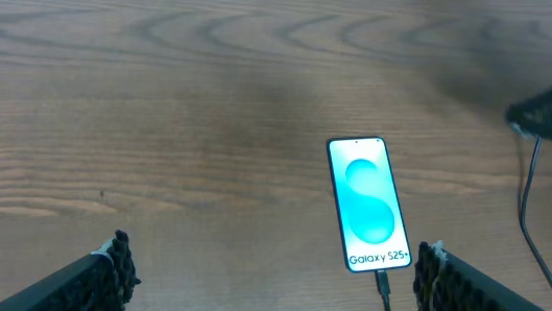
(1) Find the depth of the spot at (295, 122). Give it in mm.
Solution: The spot at (295, 122) sits about 436 mm away.
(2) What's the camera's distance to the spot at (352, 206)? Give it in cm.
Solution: Its depth is about 39.6 cm.
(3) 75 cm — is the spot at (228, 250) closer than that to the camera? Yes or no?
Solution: yes
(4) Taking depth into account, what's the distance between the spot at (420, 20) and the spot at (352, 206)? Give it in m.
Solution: Estimated: 0.334 m.
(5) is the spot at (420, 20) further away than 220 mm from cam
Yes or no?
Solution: yes
